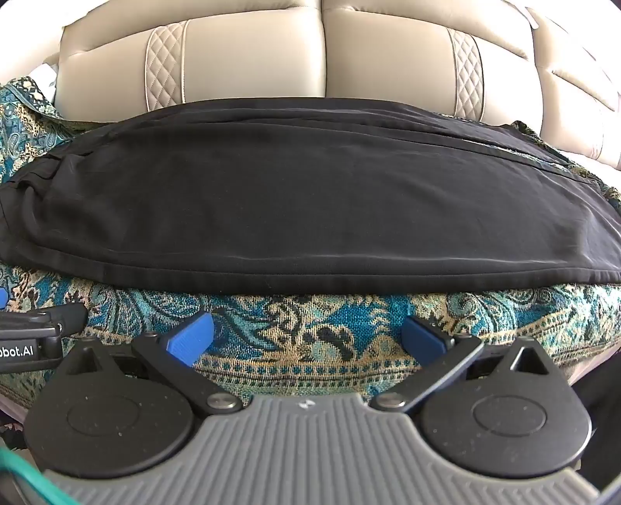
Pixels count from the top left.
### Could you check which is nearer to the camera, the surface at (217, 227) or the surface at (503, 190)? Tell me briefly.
The surface at (217, 227) is closest.

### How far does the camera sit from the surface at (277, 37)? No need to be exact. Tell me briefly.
Looks like 453 mm.

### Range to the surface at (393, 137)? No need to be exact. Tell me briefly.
Somewhere near 290 mm.

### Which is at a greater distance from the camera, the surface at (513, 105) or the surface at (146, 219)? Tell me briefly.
The more distant is the surface at (513, 105).

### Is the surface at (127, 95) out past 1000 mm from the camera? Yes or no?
No

